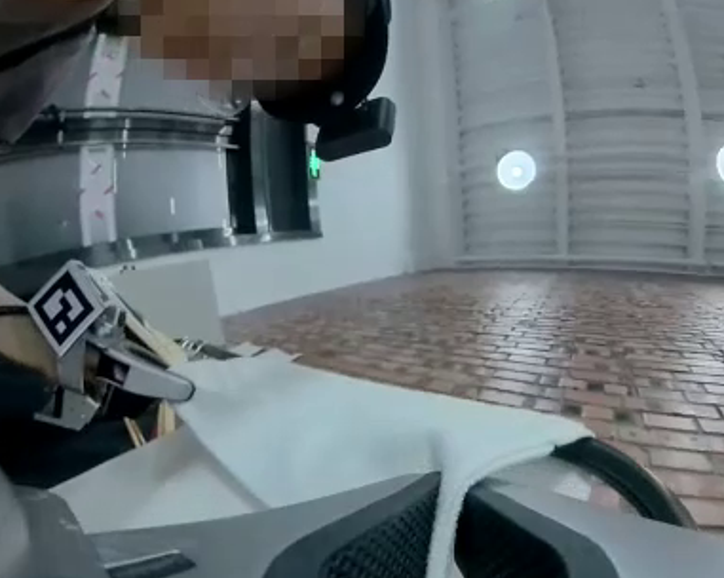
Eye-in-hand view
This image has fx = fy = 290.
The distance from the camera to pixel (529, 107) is three hundred fifty-four centimetres.
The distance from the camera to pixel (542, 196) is three hundred sixty-two centimetres.
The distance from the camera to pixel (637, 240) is two hundred seventy-nine centimetres.
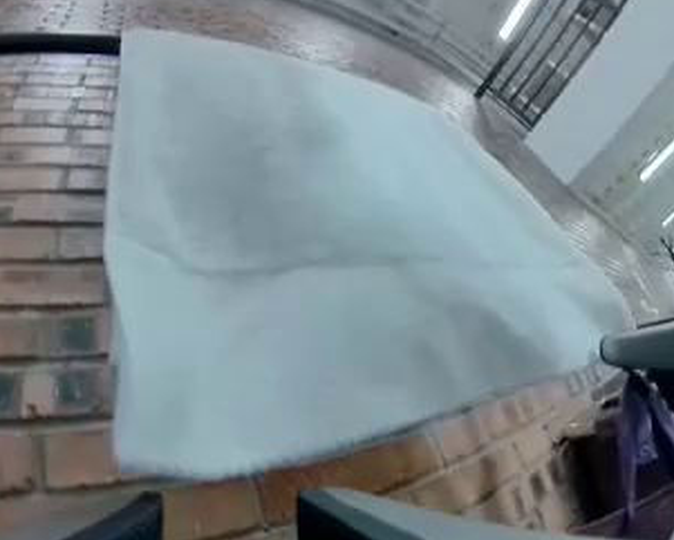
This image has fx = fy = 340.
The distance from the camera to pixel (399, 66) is two hundred forty-three centimetres.
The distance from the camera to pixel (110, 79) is fifty-seven centimetres.
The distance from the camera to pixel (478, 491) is forty centimetres.
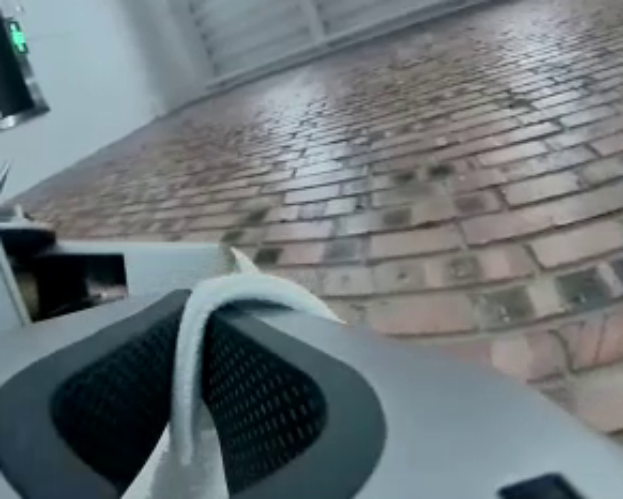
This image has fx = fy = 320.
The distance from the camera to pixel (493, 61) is one hundred centimetres.
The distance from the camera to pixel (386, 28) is three hundred thirty-four centimetres.
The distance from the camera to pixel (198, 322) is eleven centimetres.
